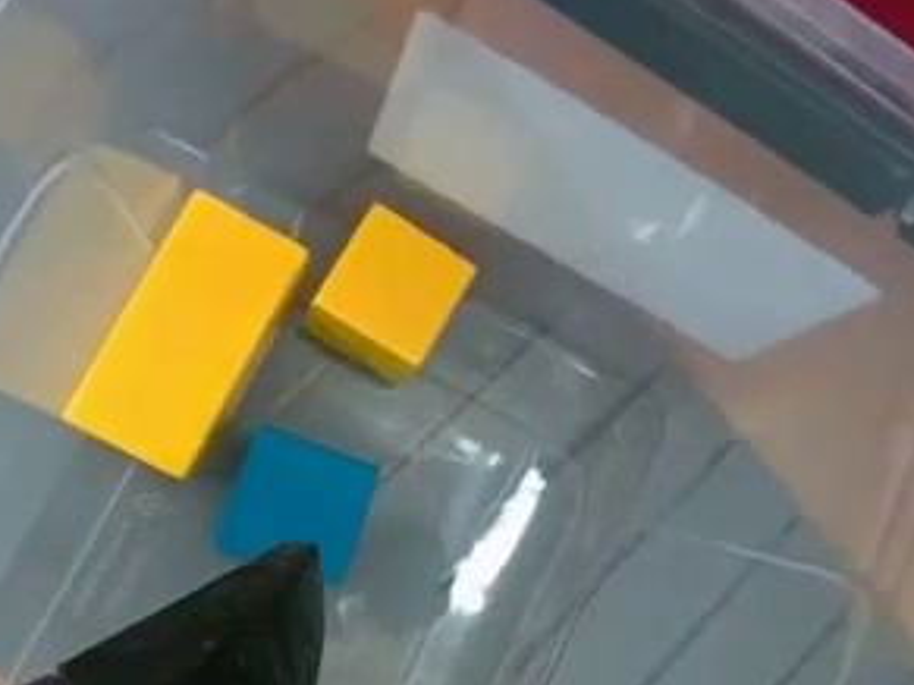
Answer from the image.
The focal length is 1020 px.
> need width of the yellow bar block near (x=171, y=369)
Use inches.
That'd be about 1.2 in.
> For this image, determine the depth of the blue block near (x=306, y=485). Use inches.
The depth is 10.0 in.
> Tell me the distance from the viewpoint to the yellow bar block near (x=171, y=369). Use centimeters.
I'd estimate 23.2 cm.
